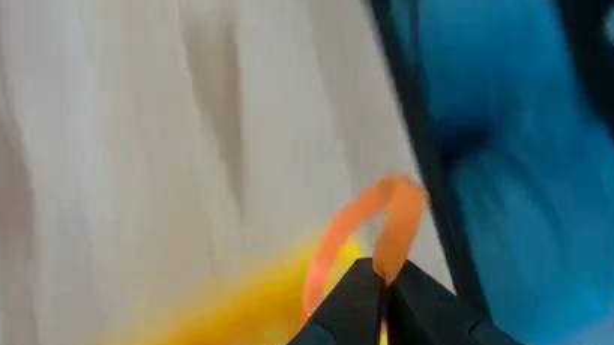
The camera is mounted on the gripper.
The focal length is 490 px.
Next, the distance between the point at 385,66 and the point at 424,221. Report lengths in cm. 10.8
Range to the point at 469,3, in cm? 53.0
Tell me the distance between the camera and the point at 575,194. Report lengths in cm. 49.5
